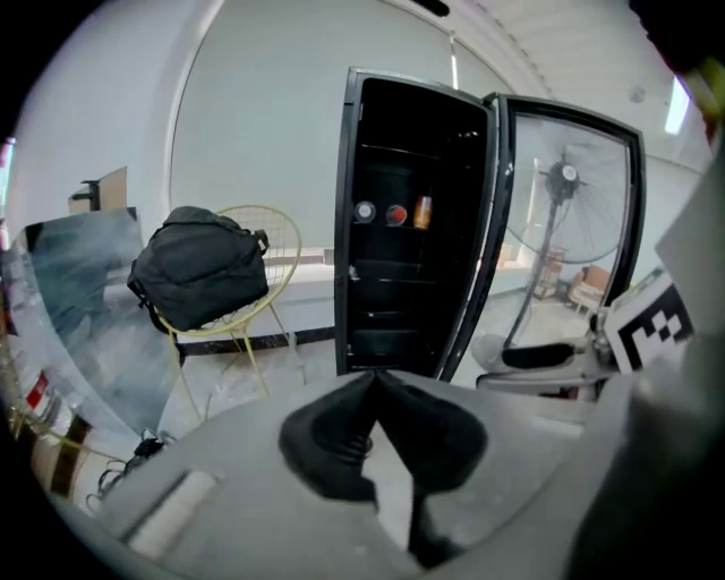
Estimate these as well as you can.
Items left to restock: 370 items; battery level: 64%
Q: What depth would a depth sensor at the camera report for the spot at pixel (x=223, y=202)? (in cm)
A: The camera is 70.0 centimetres from the spot at pixel (x=223, y=202).
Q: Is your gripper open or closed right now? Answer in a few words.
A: The fingertips look closed.
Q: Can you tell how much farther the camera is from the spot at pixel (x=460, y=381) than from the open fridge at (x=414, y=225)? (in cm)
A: The spot at pixel (x=460, y=381) is farther by 17.7 centimetres.
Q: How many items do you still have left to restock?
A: I still have 370 items left to restock.
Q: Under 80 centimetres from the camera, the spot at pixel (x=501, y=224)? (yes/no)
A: Yes
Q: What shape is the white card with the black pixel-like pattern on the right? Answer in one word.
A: Square
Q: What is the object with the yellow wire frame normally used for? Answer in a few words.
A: Sitting on
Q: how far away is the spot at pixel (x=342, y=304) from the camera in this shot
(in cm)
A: Maybe 44.1 centimetres.
